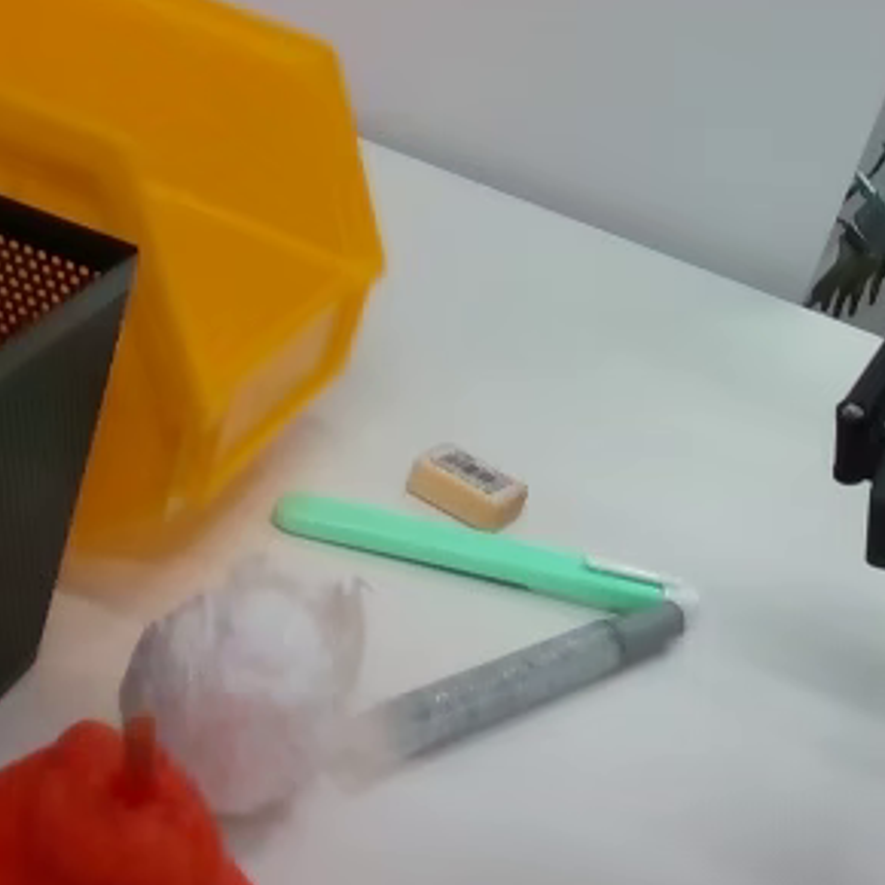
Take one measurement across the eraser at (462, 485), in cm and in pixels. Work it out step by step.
Physical size ~ 3.5 cm
Opposite edges: (415, 461), (516, 512)
Size in pixels = sqrt((516 - 415)**2 + (512 - 461)**2) = 113 px
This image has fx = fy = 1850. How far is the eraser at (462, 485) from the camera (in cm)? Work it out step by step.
Depth = focal length * physical size / size in pixels = 1850 * 3.5 / 113 = 57.3 cm
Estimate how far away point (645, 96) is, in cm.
88.4
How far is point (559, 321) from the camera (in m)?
0.75
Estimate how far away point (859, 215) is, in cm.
222.2
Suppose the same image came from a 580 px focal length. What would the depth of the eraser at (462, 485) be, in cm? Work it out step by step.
Depth = focal length * physical size / size in pixels = 580 * 3.5 / 113 = 18.0 cm
